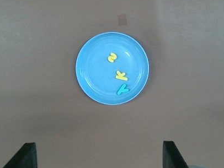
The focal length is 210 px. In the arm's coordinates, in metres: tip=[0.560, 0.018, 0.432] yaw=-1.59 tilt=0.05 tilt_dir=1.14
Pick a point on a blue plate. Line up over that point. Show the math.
Blue plate: at (88, 68)
Spot straight below the gripper: (117, 76)
Gap right in the image ≈ -0.080 m
Gap up in the image ≈ 0.022 m
Image right, in the arm's axes = (cos(yaw), sin(yaw)) = (cos(-1.59), sin(-1.59)) = (-0.019, -1.000)
Image up, in the arm's axes = (-sin(yaw), cos(yaw)) = (1.000, -0.019)
Move = gap right * image right + gap up * image up = -0.080 * (-0.019, -1.000) + 0.022 * (1.000, -0.019) = (0.024, 0.080) m
Goal = tip + move = (0.560, 0.018) + (0.024, 0.080) = (0.584, 0.098) m
Length of the move = sqrt(0.024^2 + 0.080^2) = 0.084 m
Already lined up (within 0.02 m)? 0.084 >= 0.02, so no
